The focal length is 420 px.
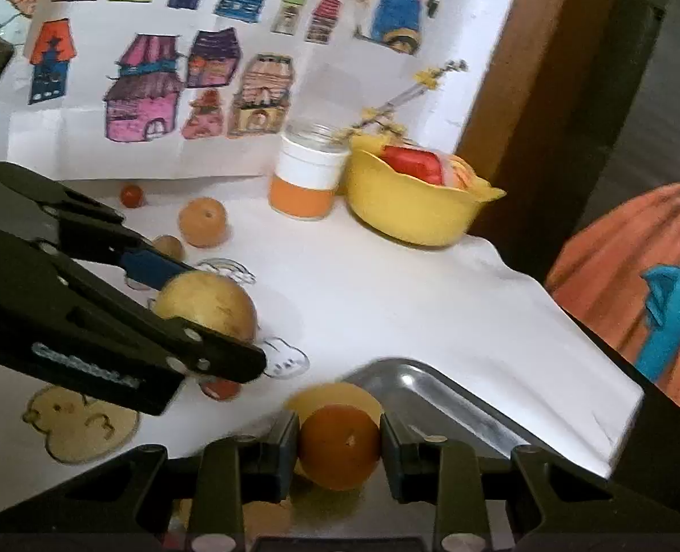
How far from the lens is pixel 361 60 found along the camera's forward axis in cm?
50.9

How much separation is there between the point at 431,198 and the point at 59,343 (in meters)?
0.428

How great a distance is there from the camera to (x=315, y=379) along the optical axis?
0.293 m

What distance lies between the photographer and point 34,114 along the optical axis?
0.974 ft

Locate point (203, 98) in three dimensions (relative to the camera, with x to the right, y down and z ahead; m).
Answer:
(-0.138, -0.184, 0.396)

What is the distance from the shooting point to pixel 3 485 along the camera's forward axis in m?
0.146

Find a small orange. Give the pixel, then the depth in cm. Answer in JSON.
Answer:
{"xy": [339, 447], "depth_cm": 12.7}

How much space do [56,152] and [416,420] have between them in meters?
0.389

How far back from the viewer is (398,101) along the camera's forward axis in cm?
47.5

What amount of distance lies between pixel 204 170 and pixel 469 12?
47.6cm

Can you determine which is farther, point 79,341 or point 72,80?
point 72,80

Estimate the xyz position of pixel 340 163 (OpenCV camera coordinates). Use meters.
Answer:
(0.000, -0.129, 0.482)

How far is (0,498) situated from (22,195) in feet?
0.484

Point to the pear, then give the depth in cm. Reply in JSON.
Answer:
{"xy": [206, 306], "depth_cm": 17.5}

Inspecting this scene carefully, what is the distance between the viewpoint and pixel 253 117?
0.454m

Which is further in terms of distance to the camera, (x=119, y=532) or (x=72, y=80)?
(x=72, y=80)

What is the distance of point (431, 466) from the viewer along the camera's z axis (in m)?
0.095

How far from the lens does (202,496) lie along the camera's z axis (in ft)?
0.215

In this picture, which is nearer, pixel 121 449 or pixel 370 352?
pixel 121 449
